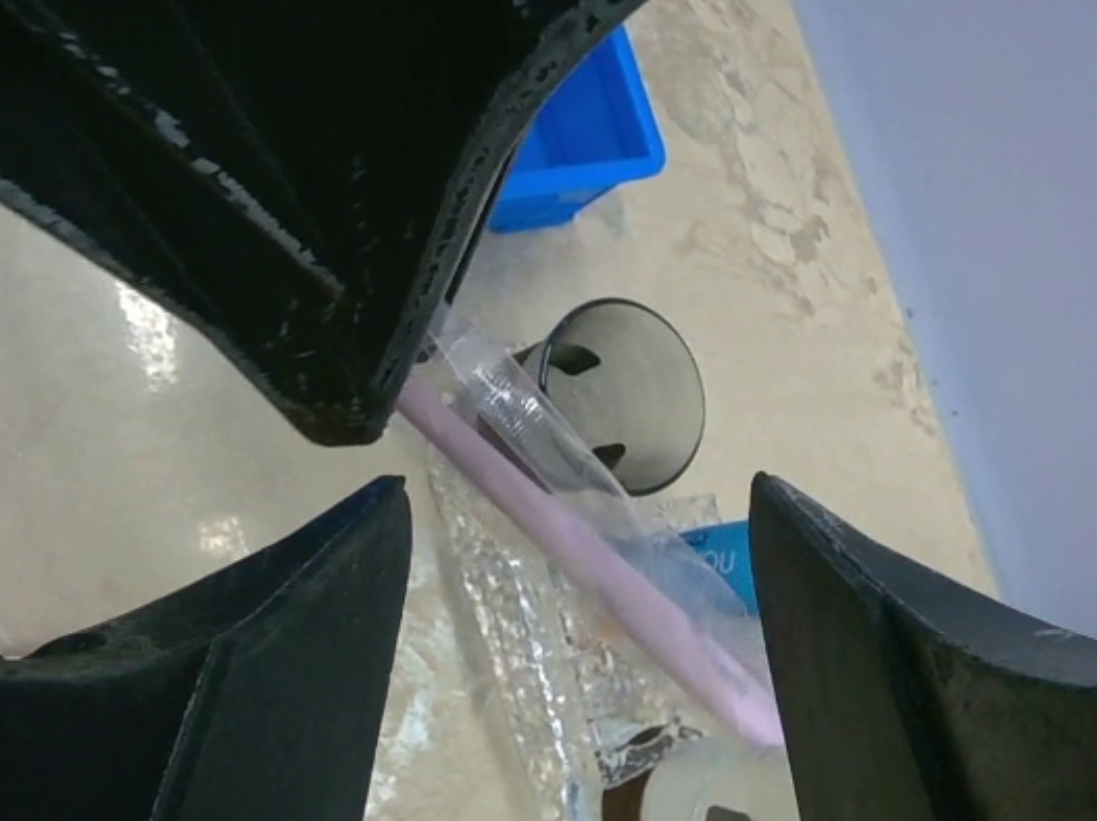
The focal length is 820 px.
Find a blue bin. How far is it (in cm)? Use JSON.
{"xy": [595, 138], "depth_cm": 43.2}
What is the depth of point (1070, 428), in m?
0.601
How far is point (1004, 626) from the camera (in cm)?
7.9
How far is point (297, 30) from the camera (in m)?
0.078
